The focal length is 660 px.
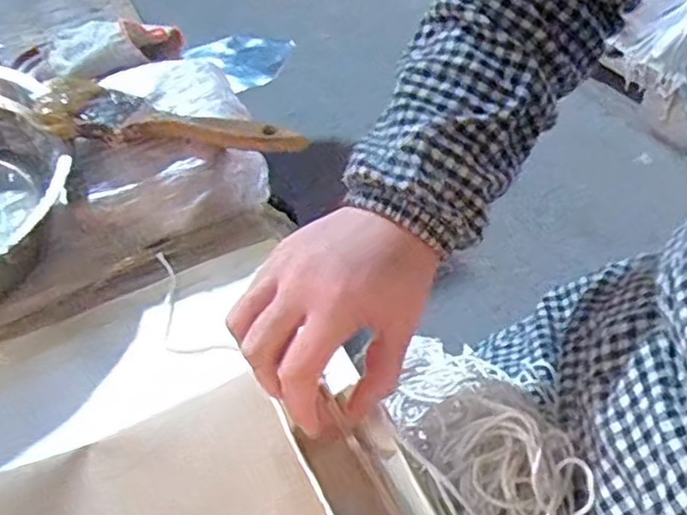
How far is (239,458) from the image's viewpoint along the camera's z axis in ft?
1.16

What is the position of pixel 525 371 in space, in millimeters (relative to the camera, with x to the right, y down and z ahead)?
(122, 76, 442)

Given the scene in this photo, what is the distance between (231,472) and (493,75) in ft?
0.82

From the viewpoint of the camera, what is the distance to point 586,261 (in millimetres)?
1395

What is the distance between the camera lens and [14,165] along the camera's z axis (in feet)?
1.71

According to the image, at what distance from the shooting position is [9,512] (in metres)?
0.34

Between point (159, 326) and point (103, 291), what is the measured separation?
51 millimetres

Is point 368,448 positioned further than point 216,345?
No

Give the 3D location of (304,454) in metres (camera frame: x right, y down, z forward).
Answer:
(-0.020, 0.103, 0.345)

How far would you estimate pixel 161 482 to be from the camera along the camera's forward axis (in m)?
0.35

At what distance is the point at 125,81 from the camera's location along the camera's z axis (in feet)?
1.76

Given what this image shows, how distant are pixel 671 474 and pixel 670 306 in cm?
7.1

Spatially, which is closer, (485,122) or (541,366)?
(485,122)

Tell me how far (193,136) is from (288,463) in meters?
0.23

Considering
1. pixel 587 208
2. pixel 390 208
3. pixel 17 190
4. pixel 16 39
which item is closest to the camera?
pixel 390 208

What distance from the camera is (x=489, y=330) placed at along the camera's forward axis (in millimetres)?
1458

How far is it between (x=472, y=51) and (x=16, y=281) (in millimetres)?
332

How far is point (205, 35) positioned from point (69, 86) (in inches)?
76.10

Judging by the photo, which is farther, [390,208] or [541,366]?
[541,366]

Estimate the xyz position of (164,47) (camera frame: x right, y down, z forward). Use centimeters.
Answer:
(-17.3, -20.2, 63.4)

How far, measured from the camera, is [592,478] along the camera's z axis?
0.33 meters

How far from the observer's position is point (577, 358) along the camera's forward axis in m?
0.41

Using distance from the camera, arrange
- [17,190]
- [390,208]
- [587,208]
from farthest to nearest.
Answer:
[587,208] → [17,190] → [390,208]
